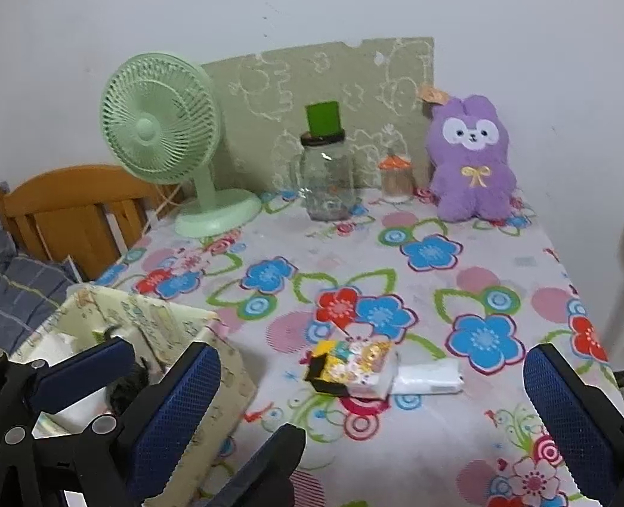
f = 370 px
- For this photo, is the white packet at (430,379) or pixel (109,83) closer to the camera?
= white packet at (430,379)
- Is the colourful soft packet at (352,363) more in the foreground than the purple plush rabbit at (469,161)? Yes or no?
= Yes.
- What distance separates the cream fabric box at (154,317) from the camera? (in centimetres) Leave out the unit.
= 30.7
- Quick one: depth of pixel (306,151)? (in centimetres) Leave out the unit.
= 54.8
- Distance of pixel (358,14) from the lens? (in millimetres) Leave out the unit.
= 530
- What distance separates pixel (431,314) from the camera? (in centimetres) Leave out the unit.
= 36.9
